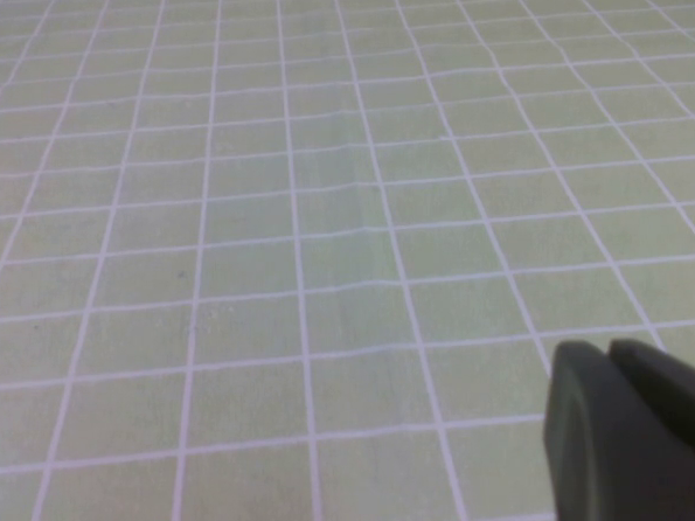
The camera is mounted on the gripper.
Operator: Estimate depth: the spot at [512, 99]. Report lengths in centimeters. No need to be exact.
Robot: About 45cm.
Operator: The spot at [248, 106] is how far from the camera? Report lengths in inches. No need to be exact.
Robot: Its depth is about 18in.
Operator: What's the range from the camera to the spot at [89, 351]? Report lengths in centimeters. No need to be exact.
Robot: I'd say 30cm.
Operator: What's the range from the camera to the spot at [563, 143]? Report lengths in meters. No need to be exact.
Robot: Depth: 0.41m.
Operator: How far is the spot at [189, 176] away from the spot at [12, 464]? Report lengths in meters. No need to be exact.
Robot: Around 0.19m, point to point.
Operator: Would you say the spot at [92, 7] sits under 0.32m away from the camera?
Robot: No
